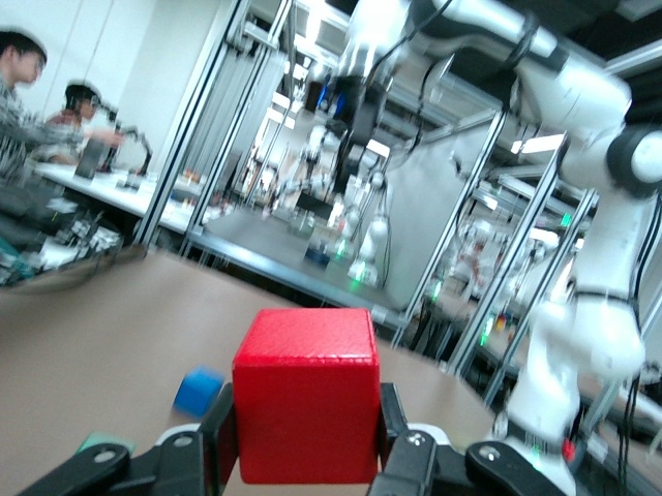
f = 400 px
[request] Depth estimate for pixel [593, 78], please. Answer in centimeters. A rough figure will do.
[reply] 63
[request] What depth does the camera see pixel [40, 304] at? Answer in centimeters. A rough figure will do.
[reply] 71
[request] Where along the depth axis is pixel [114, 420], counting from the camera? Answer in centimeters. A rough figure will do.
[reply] 52
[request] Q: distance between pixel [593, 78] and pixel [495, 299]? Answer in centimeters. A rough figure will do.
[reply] 97
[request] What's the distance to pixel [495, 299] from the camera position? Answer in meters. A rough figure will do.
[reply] 1.47
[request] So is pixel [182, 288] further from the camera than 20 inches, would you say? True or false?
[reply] True
